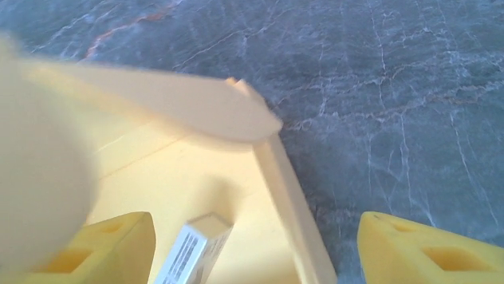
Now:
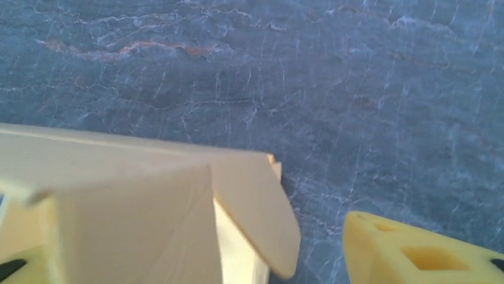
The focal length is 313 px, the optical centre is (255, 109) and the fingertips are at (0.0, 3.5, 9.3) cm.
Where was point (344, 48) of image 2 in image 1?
out of view
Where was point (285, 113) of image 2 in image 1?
[276, 25]
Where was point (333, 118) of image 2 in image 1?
[328, 3]
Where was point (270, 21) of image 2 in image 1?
out of view
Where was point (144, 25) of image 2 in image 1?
[98, 18]
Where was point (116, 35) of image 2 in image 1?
[75, 42]
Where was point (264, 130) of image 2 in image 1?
[263, 54]
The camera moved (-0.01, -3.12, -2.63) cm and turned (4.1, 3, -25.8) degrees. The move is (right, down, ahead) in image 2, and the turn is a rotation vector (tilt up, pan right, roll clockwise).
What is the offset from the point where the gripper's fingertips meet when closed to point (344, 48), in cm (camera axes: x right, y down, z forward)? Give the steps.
In image 1: out of view, so can't triangulate
Depth by eye ≈ 22.6 cm
Right of the camera = (x - centre x) * depth / focal length = (344 - 255) * 22.6 / 313 = 6.4 cm
Down from the camera = (y - centre y) * depth / focal length = (48 - 109) * 22.6 / 313 = -4.4 cm
From the fingertips = (right, down, depth) - fingertips = (6.4, -4.4, 22.6) - (0.0, 3.5, 9.3) = (6.4, -7.9, 13.3) cm
Is that point where the fingertips would close? no
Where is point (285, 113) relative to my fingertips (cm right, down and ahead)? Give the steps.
In image 1: (276, 25)
Lens distortion: small
Without the rotation = (276, 25) rotated by (-4.1, -3, 25.8) degrees = (289, 62)
Parallax in y = 62 - 113 = -51 px
Pixels from centre = 62 - 109 = -47 px
Depth = (focal length * move down - pixels from centre * move ahead) / parallax = (313 * (-3.12) - (-47) * (-2.63)) / (-51) = (-976.56 - 123.61) / (-51) = -1100.17 / (-51) = 21.6 cm
Right of the camera = (x - centre x) * depth / focal length = (285 - 255) * 21.6 / 313 = 2.1 cm
Down from the camera = (y - centre y) * depth / focal length = (113 - 109) * 21.6 / 313 = 0.3 cm
From the fingertips = (right, down, depth) - fingertips = (2.1, 0.3, 21.6) - (0.0, 3.5, 9.3) = (2.1, -3.2, 12.3) cm
Is that point where the fingertips would close? no
